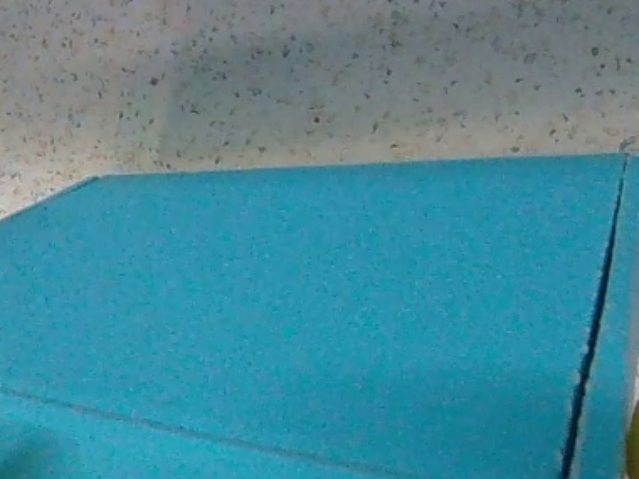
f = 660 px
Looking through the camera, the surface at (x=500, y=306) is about 11.1 centimeters away.
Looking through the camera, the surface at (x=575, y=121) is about 19.3 centimeters away.
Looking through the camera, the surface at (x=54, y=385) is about 10.9 centimeters away.
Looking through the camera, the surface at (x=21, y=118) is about 30.2 centimeters away.
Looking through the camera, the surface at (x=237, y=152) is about 24.8 centimeters away.
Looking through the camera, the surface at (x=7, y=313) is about 14.0 centimeters away.
